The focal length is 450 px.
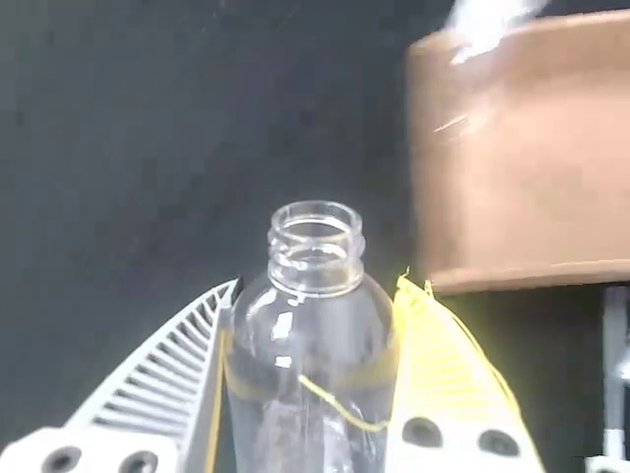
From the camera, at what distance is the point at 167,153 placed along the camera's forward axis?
1.258 feet

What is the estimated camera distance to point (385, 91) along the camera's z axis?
0.350 meters

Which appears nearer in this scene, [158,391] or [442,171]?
[158,391]

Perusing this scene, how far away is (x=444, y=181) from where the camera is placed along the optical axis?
316mm

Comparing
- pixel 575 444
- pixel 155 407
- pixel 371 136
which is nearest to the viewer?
pixel 155 407

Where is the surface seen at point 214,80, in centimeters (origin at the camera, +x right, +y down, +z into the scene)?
(-7.9, -13.2, 39.2)

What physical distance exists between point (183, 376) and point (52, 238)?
1.156 feet

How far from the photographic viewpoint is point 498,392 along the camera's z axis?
88 millimetres

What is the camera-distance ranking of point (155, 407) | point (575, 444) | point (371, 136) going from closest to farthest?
point (155, 407), point (575, 444), point (371, 136)

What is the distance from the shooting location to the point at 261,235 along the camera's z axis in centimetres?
33.9

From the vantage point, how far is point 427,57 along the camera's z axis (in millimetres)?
308

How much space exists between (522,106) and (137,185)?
30.6 centimetres

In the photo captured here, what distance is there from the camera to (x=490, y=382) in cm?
9.1

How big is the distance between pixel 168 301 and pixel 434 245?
0.201m

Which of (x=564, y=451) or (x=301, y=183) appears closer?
(x=564, y=451)

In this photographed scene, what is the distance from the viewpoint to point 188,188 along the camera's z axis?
369mm

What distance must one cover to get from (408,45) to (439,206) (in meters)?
0.137

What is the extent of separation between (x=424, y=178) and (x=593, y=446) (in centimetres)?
19.0

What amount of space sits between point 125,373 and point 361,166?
0.879 feet

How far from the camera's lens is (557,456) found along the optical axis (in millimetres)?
256

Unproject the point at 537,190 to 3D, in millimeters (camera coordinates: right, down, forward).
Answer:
(156, -27, 301)

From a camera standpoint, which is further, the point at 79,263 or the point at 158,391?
the point at 79,263

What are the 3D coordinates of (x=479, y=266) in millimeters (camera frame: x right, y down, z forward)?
(114, 23, 293)
